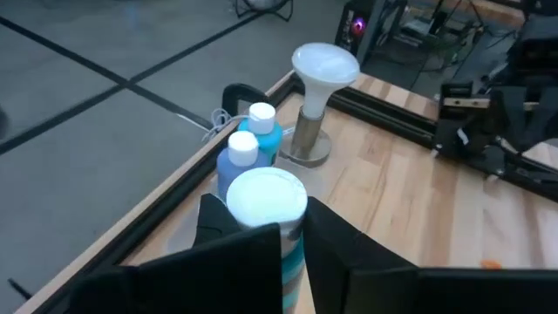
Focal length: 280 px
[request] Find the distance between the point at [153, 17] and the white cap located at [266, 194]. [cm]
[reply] Roughly 307.8 cm.
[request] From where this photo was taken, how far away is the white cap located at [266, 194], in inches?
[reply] About 3.7 in from the camera.
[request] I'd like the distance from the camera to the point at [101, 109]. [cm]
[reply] Roughly 170.1 cm from the viewpoint.
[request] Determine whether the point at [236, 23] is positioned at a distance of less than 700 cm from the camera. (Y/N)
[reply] Y
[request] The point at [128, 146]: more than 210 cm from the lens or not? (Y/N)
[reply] N
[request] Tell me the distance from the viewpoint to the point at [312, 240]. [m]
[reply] 0.082 m, roughly.
